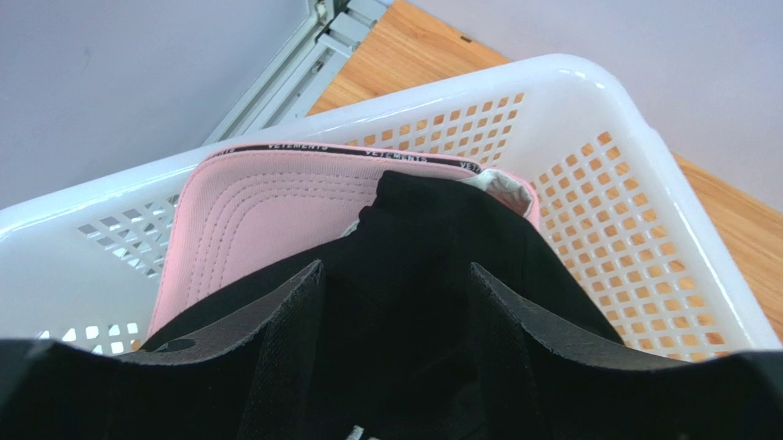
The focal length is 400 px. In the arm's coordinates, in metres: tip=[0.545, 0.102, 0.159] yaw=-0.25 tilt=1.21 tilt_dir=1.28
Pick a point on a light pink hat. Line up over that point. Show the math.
Light pink hat: pixel (276, 196)
Spot straight below the gripper: (395, 274)
Gap right in the picture: about -0.053 m
Gap up in the picture: about 0.040 m
Picture right, in the arm's axes = (cos(yaw), sin(yaw)) = (cos(-0.25), sin(-0.25)) = (0.969, -0.247)
Picture up, in the arm's axes = (-sin(yaw), cos(yaw)) = (0.247, 0.969)
Move = gap right * picture right + gap up * picture up = -0.053 * (0.969, -0.247) + 0.040 * (0.247, 0.969) = (-0.041, 0.052) m
Goal = tip + move = (0.545, 0.102) + (-0.041, 0.052) = (0.504, 0.154) m
Length of the move = sqrt((-0.041)^2 + 0.052^2) = 0.066 m
Lined up before the move (within 0.02 m)? 0.066 >= 0.02, so no
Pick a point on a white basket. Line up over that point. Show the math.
White basket: pixel (536, 115)
Spot straight below the gripper: (395, 274)
Gap right in the picture: about 0.090 m
Gap up in the picture: about 0.112 m
Picture right, in the arm's axes = (cos(yaw), sin(yaw)) = (cos(-0.25), sin(-0.25)) = (0.969, -0.247)
Picture up, in the arm's axes = (-sin(yaw), cos(yaw)) = (0.247, 0.969)
Move = gap right * picture right + gap up * picture up = 0.090 * (0.969, -0.247) + 0.112 * (0.247, 0.969) = (0.115, 0.086) m
Goal = tip + move = (0.545, 0.102) + (0.115, 0.086) = (0.660, 0.188) m
Length of the move = sqrt(0.115^2 + 0.086^2) = 0.144 m
Lined up before the move (within 0.02 m)? 0.144 >= 0.02, so no
